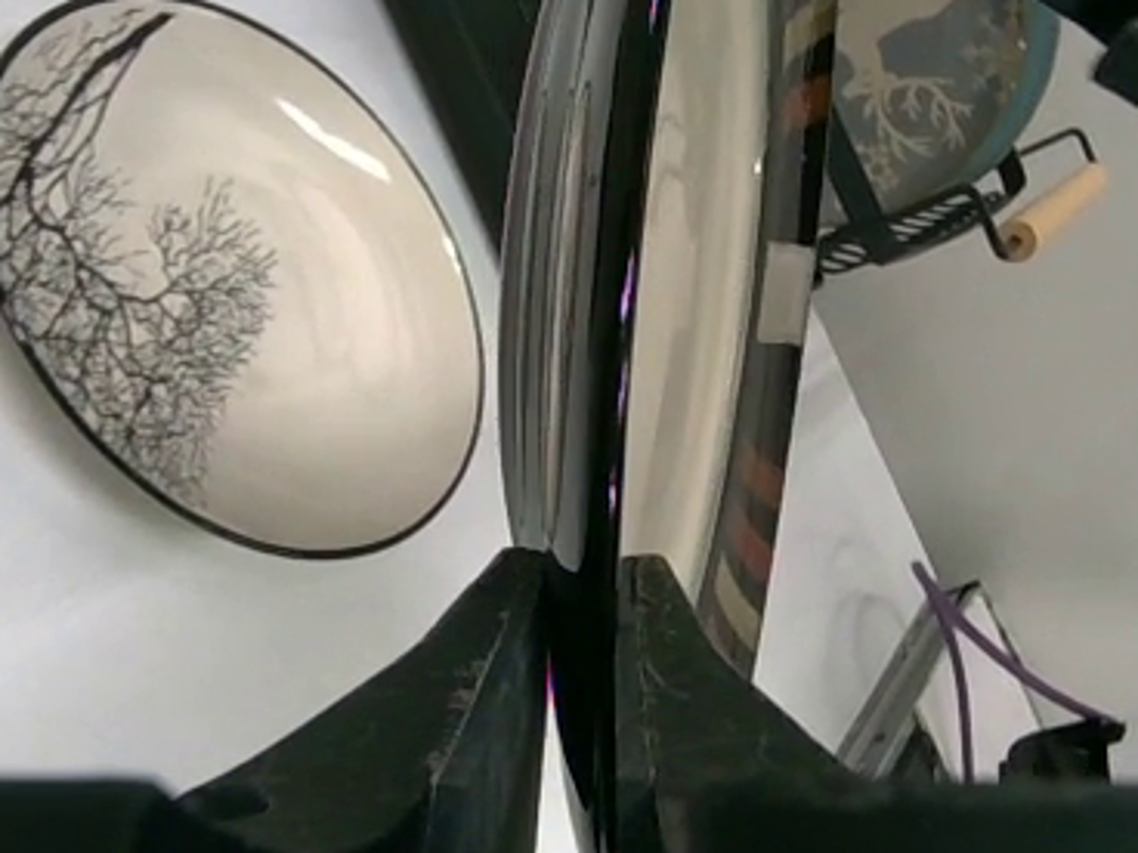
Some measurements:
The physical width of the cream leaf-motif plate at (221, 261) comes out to 20.9 cm.
